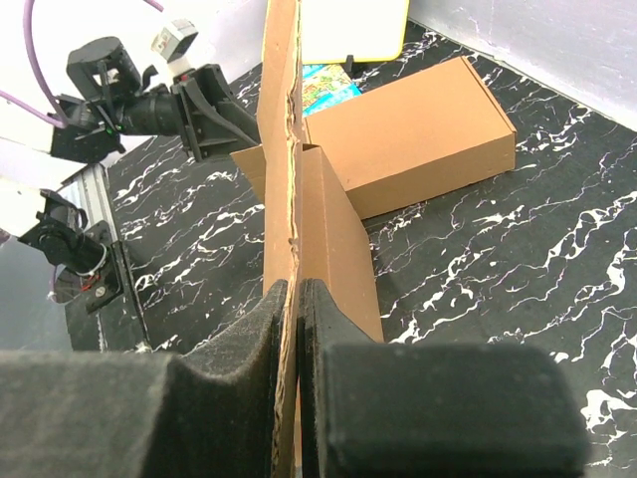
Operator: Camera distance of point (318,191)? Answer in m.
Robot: Point (318,191) sits 0.343 m from the camera.
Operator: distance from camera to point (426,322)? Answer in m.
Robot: The estimated depth of point (426,322) from the camera is 0.456 m.
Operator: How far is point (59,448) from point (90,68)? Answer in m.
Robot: Point (90,68) lies at a distance from point (59,448) of about 0.523 m.
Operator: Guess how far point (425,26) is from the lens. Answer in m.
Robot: Point (425,26) has a depth from the camera of 0.752 m.
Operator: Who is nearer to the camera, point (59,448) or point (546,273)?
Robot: Between point (59,448) and point (546,273), the one that comes first in depth is point (59,448).
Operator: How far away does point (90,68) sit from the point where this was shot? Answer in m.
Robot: The distance from the camera to point (90,68) is 0.441 m.
